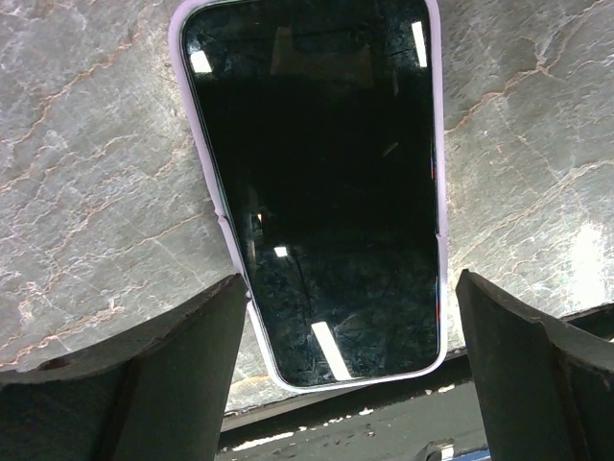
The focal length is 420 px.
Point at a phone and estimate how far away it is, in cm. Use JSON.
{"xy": [310, 74], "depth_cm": 11.9}
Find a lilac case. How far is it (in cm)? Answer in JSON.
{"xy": [177, 23], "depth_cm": 11.1}
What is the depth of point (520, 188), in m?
0.158
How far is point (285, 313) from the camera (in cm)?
15.8
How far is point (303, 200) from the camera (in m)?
0.137
